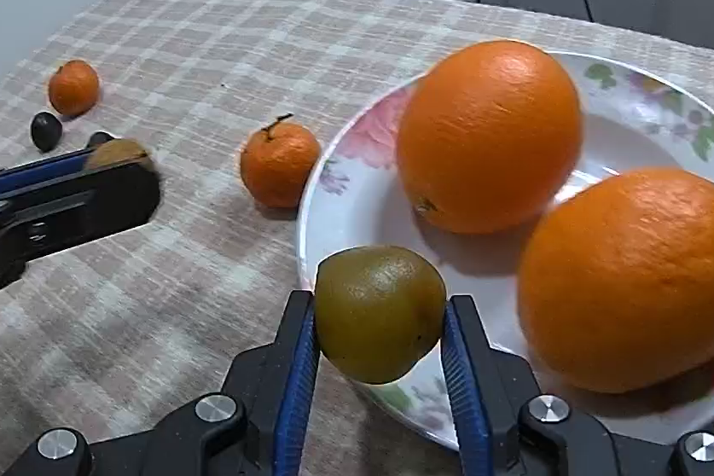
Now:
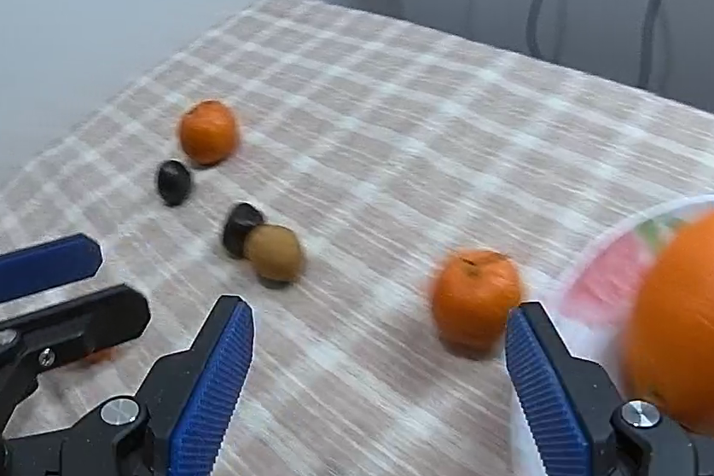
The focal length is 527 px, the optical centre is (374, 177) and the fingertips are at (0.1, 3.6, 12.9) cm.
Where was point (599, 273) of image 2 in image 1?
[376, 121]
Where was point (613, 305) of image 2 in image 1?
[390, 145]
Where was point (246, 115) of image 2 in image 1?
[107, 73]
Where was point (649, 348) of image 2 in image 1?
[410, 161]
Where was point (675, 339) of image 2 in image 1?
[427, 146]
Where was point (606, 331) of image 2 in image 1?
[389, 170]
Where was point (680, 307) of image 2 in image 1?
[428, 118]
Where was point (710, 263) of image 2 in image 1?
[457, 80]
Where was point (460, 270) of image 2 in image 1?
[259, 139]
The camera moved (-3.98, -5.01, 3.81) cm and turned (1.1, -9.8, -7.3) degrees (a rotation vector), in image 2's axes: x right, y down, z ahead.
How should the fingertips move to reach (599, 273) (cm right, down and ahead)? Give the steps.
Match in image 1: (376, 121)
Lens distortion: significant, but it mostly cancels in the depth
With the camera's turn undone = (376, 121) rotated by (-1.1, 9.8, 7.3) degrees = (473, 137)
Parallax in y = 137 − 273 = -136 px
Pixels from centre = 137 − 177 = -40 px
Depth = (focal length × move down − pixels from centre × move ahead) / parallax = (527 × (-5.01) − (-40) × 3.81) / (-136) = (-2640.27 − (-152.4)) / (-136) = -2487.87 / (-136) = 18.3 cm
Right of the camera ≈ 8.4 cm
Down from the camera ≈ 3.6 cm
Offset = (right, down, depth) − fingertips = (8.4, 3.6, 18.3) − (0.1, 3.6, 12.9) = (8.3, 0.0, 5.4) cm
Between the fingers? no
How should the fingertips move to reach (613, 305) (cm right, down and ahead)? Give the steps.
Match in image 1: (390, 145)
Lens distortion: too large to triangulate
Depth ≈ 17.2 cm
Right of the camera ≈ 8.6 cm
Down from the camera ≈ 4.6 cm
Offset = (right, down, depth) − fingertips = (8.6, 4.6, 17.2) − (0.1, 3.6, 12.9) = (8.5, 1.0, 4.3) cm
Between the fingers? no
